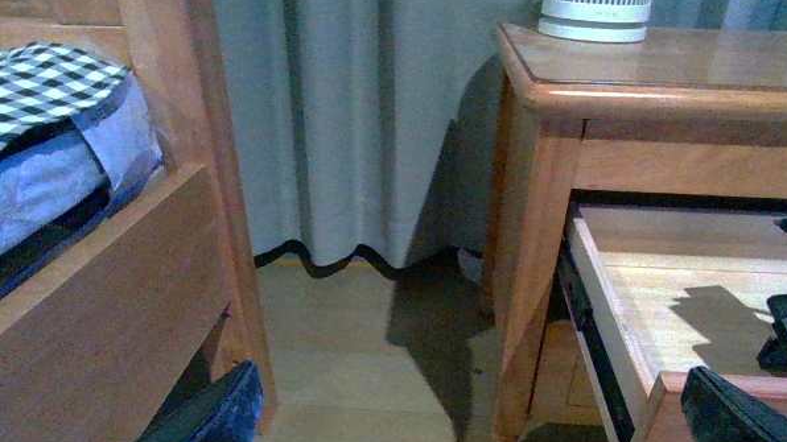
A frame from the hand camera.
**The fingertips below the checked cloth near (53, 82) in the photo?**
yes

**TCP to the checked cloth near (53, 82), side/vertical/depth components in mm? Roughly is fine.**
left: 260 millimetres, then up: 5 millimetres, then forward: 297 millimetres

